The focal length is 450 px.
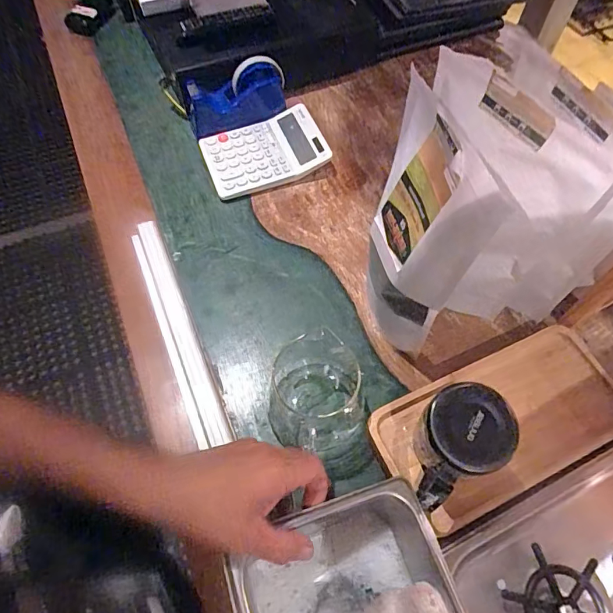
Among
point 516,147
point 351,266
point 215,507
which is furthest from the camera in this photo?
point 351,266

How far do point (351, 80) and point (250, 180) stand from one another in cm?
33.7

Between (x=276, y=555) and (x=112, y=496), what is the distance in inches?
5.02

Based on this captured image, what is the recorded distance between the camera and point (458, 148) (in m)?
0.350

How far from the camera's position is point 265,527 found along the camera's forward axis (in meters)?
0.340

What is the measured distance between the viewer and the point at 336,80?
85.9 cm

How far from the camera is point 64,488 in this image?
1.072 ft

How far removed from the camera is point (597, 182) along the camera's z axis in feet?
1.191

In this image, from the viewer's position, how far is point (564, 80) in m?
0.409

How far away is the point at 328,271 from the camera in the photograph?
630mm

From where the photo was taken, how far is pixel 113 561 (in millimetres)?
318

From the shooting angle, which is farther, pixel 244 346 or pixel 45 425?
pixel 244 346

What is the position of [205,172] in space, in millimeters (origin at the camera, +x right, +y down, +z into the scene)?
(-161, -214, 721)

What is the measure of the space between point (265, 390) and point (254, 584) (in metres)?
0.200

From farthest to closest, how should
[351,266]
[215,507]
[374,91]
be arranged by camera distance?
[374,91] → [351,266] → [215,507]

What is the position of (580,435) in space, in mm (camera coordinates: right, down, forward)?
(295, 138, 482)

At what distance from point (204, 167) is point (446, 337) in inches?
18.05

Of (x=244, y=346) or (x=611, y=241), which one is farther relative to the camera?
(x=244, y=346)

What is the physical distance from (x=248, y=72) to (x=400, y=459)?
2.029 feet

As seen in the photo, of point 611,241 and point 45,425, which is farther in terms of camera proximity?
point 611,241

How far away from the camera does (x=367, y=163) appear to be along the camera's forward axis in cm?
73.7

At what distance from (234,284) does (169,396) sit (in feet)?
0.552

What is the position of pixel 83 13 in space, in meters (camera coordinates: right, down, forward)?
(-0.467, -0.615, 0.952)
